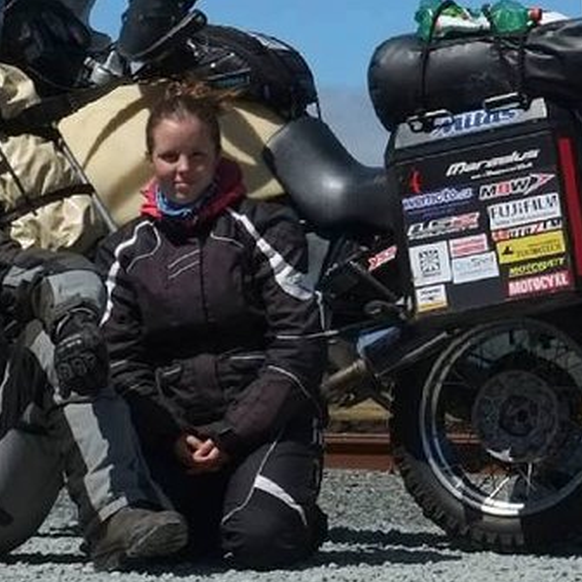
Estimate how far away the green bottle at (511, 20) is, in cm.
890.6
